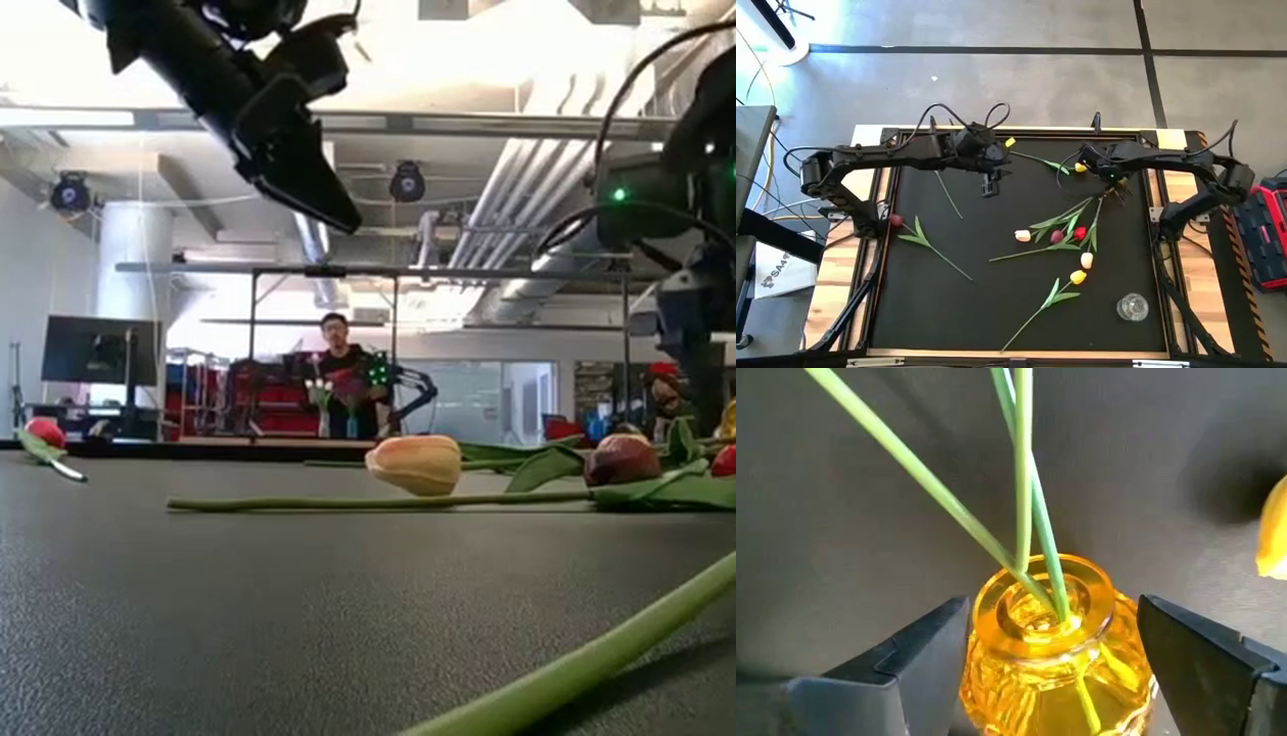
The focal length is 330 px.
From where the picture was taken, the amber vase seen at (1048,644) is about 10.0 cm away.
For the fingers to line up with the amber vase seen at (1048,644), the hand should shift 0.5 cm to the left.
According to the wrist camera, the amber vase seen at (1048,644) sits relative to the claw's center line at 0.5 cm down.
